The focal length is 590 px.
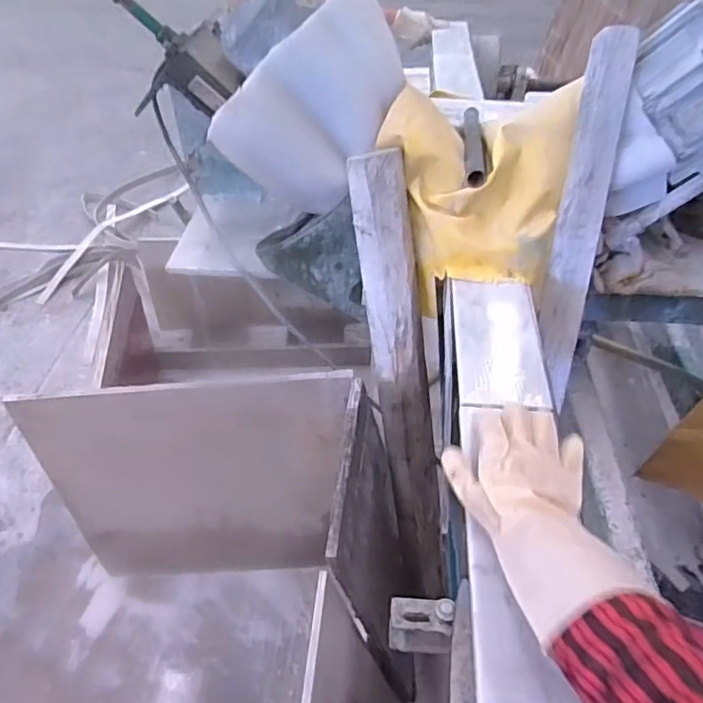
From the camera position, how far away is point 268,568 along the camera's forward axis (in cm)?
125.3

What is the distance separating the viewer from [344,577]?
0.765 metres

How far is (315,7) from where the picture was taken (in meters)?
0.784

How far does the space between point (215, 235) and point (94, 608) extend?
0.844 m

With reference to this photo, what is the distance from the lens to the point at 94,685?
1138mm

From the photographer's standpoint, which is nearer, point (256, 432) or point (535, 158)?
point (535, 158)

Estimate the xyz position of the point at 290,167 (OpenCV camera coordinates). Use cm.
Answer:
(-8.9, -26.9, 85.6)

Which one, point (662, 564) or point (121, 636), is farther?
point (662, 564)

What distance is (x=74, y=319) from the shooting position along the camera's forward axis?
1.939m

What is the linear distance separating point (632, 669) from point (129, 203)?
8.147ft

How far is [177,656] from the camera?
1186 mm

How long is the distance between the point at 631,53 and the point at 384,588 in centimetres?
92.1

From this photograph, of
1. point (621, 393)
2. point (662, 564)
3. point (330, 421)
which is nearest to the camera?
point (330, 421)

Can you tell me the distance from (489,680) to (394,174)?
622 mm

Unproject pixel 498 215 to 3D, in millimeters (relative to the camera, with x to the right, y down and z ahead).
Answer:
(215, -199, 868)

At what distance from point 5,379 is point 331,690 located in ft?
4.902

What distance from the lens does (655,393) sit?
1684 millimetres

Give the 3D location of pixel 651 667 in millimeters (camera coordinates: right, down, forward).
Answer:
(165, 174, 330)

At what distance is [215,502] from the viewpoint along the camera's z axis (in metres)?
1.169

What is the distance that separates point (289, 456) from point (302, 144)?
1.782 ft

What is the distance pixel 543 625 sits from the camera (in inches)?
16.32

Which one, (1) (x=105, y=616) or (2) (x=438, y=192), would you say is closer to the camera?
(2) (x=438, y=192)

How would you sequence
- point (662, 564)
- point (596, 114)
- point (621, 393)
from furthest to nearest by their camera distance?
point (621, 393), point (662, 564), point (596, 114)
